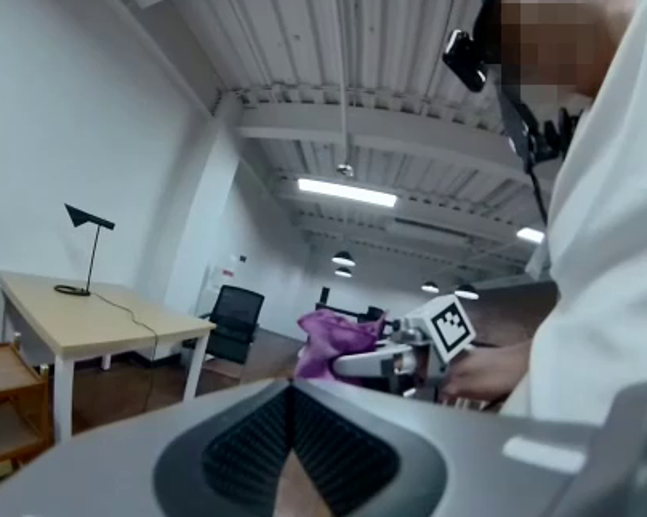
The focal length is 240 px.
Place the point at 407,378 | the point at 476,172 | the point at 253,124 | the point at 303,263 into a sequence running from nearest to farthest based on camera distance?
the point at 407,378 < the point at 253,124 < the point at 476,172 < the point at 303,263

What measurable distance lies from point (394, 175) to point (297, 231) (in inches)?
99.00

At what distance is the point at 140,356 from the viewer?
1609 millimetres

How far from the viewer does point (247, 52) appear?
1638 millimetres

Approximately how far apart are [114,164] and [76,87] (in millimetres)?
575

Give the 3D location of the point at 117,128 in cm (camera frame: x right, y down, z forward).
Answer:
(-135.5, -91.9, 115.7)

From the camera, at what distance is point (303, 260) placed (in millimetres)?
5207

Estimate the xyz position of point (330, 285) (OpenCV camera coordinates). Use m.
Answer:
(0.159, 0.574, 5.119)

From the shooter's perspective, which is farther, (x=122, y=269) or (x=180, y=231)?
(x=180, y=231)

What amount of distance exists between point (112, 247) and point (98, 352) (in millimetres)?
1179

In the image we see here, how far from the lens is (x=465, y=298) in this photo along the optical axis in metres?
5.445

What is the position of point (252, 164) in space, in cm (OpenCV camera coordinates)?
(-97.6, -136.1, 319.9)

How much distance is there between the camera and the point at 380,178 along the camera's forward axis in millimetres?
3641

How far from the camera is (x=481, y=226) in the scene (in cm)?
391.2

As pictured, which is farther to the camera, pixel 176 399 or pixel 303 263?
pixel 303 263

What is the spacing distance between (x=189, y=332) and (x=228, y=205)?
2203mm

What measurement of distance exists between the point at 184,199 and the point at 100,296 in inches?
46.47

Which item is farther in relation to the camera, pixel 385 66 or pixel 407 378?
pixel 385 66

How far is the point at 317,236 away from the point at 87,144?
4.533 meters

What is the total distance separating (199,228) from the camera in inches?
80.66

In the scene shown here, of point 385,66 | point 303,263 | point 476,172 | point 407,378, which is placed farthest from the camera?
point 303,263

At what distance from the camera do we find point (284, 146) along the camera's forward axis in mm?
3200

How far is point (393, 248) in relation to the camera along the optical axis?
5.202 metres
